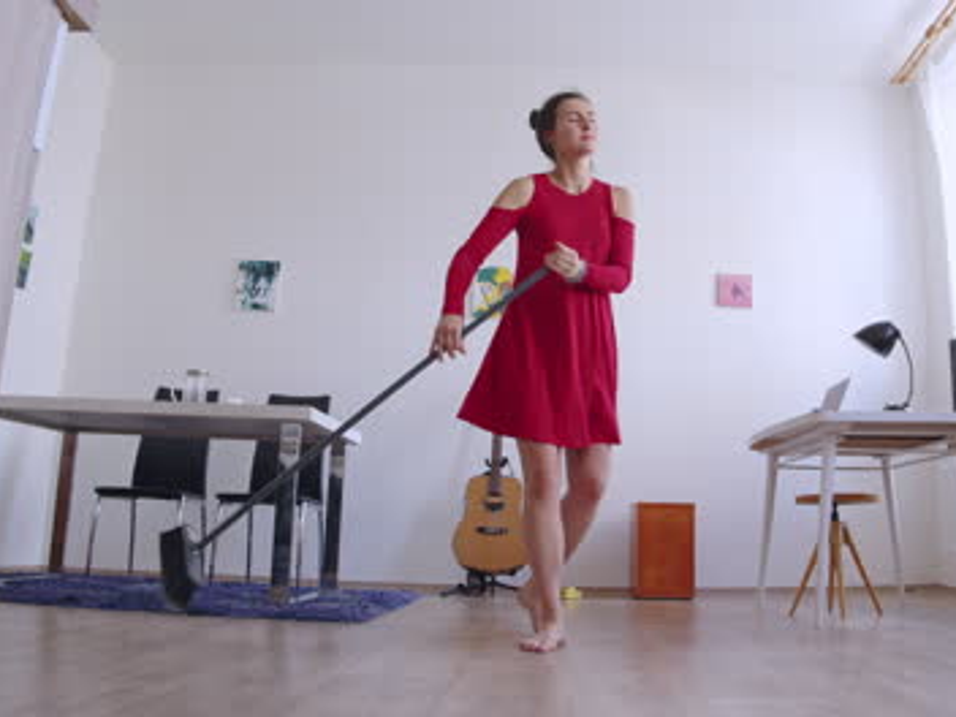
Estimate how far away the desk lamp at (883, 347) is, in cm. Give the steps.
Edge pixels: (872, 322), (910, 408)
Actual size ~ 37.6 cm
Size in the image = sqrt((910 - 872)**2 + (408 - 322)**2) = 94 px
Focal length ~ 920 px
Depth = focal length * actual size / size in the image = 920 * 37.6 / 94 = 368.0 cm
